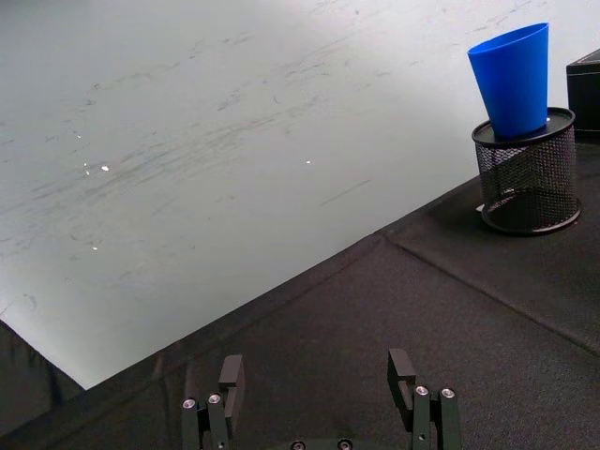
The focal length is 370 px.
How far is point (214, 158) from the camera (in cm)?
64.8
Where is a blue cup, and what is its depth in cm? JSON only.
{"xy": [509, 63], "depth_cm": 30.3}
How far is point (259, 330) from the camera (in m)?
0.39
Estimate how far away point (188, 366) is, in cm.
37.8
